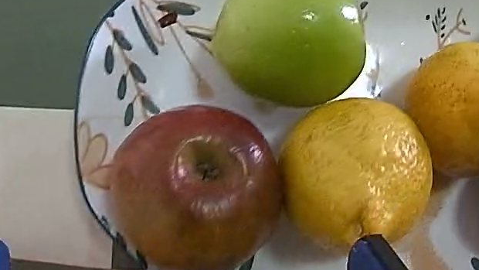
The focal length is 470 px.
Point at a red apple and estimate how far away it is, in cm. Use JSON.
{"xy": [195, 194], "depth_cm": 15.4}
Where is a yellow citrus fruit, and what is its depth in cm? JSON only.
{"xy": [355, 162], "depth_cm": 14.8}
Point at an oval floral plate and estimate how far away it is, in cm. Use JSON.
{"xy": [144, 61], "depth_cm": 21.3}
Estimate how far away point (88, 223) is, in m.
0.22
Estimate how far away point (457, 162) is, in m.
0.17
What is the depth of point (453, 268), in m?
0.18
